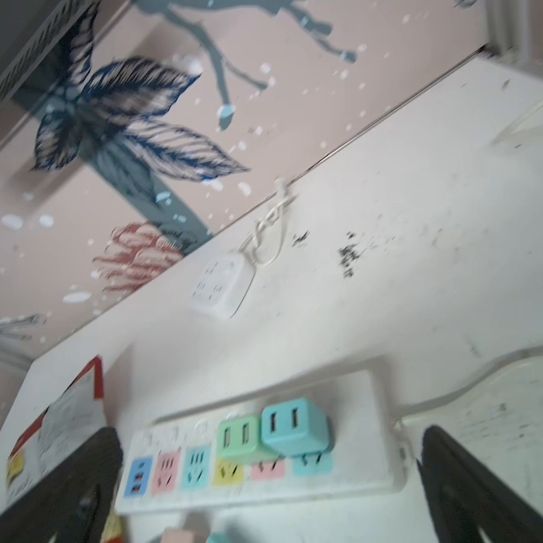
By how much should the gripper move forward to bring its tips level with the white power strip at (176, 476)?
12.2 centimeters
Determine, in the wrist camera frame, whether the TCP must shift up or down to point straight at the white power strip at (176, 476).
Down
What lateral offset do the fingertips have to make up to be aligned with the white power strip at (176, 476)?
9.0 centimeters to the left
